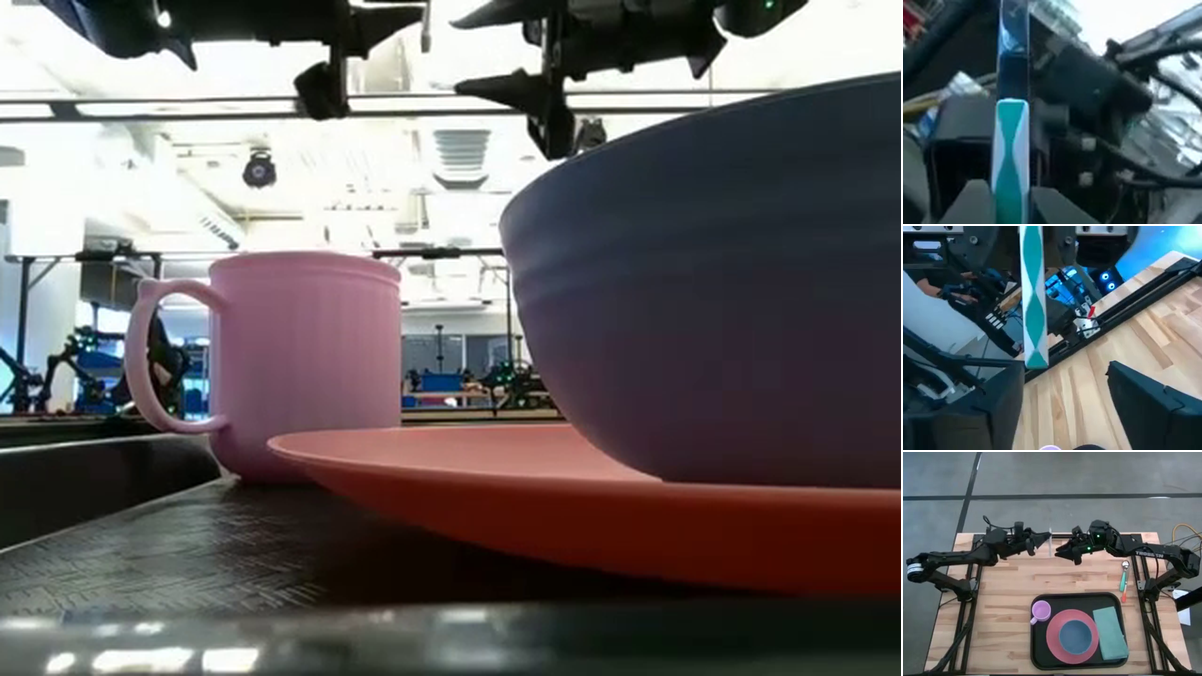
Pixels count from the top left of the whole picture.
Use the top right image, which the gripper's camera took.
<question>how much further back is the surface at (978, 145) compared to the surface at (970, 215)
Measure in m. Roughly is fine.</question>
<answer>0.11 meters.</answer>
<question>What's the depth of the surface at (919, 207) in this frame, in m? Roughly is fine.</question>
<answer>0.91 meters.</answer>
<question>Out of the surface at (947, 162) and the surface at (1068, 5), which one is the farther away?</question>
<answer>The surface at (1068, 5).</answer>
